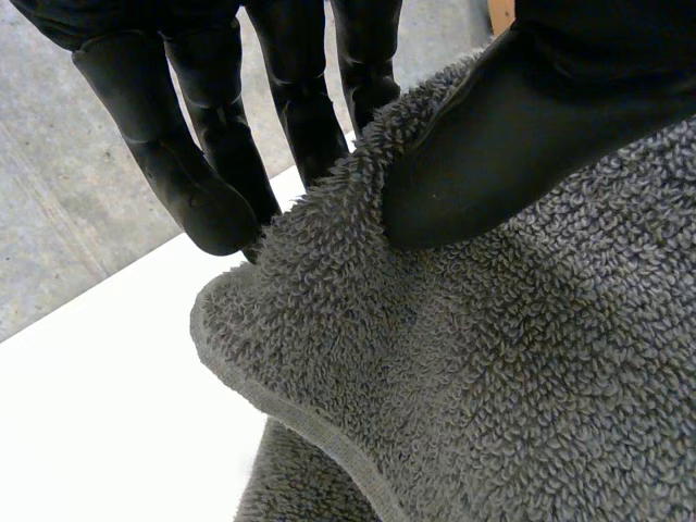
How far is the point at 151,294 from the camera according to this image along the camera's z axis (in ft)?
1.527

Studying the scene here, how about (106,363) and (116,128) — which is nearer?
(106,363)

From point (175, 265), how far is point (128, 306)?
81 mm

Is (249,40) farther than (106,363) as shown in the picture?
Yes

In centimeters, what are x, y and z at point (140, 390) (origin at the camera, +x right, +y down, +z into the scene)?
(-14.5, 8.8, 29.5)

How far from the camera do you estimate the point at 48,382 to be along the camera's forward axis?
368mm

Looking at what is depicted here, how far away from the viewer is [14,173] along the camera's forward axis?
0.543 meters

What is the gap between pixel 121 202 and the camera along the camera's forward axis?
24.77 inches

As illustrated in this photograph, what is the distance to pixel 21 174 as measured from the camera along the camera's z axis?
54.7 centimetres

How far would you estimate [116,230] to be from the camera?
629mm

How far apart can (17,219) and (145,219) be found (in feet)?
0.516

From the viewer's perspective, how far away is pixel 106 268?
62.2 centimetres

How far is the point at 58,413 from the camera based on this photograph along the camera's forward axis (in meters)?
0.310

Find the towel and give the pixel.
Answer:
[489, 370]

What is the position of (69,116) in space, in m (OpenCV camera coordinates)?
(-0.381, -0.201, 0.576)

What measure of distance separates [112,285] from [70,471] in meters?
0.372

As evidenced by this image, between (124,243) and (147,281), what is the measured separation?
6.29 inches

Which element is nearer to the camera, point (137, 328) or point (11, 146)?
point (137, 328)
